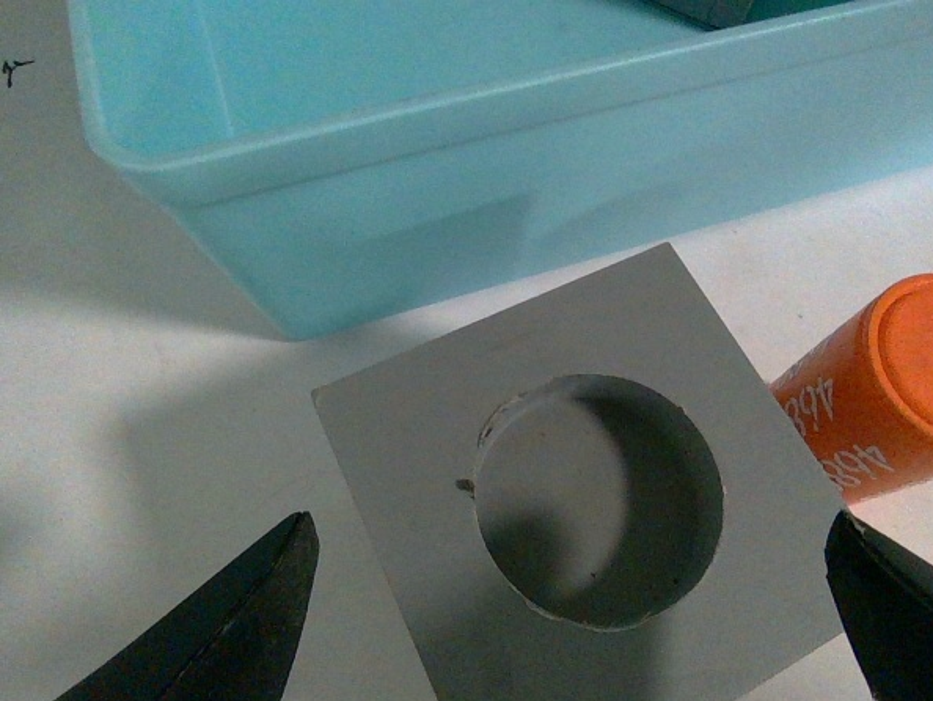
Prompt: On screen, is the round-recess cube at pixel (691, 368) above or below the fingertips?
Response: The round-recess cube at pixel (691, 368) appears above the fingertips in the image.

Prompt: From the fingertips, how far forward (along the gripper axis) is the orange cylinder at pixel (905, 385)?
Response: 1.6 in.

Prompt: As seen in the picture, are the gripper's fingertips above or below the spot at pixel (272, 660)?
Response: The gripper's fingertips appear above the spot at pixel (272, 660) in the picture.

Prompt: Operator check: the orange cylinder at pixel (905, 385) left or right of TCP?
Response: The orange cylinder at pixel (905, 385)? right.

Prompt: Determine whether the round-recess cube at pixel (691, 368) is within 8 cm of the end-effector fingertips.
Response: yes

